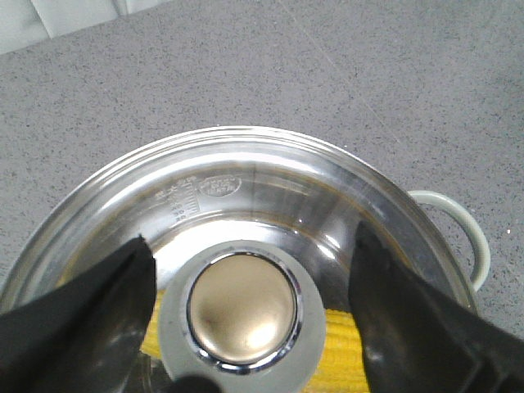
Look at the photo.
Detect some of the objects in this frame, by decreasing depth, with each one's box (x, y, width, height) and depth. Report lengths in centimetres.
1. stainless steel pot: [0, 127, 476, 185], 26.5 cm
2. yellow ridged object: [141, 291, 228, 102], 22.7 cm

